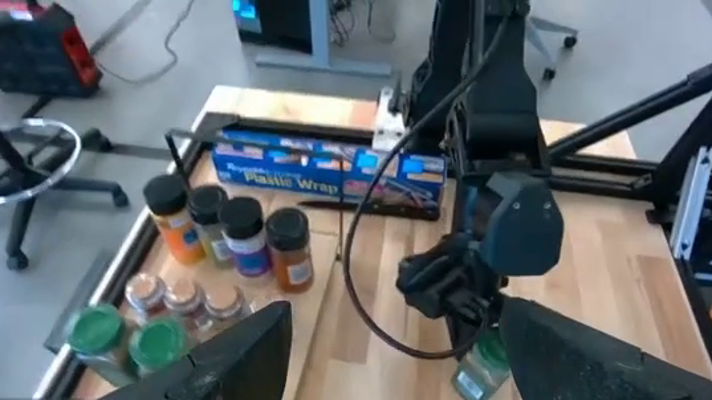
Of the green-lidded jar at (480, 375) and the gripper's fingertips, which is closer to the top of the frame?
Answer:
The gripper's fingertips.
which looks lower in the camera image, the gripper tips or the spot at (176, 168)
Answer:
The gripper tips.
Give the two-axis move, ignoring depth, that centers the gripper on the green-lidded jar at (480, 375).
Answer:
Right 11.6 centimetres / down 21.5 centimetres.
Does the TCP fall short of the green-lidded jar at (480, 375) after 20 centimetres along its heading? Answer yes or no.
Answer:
Yes.
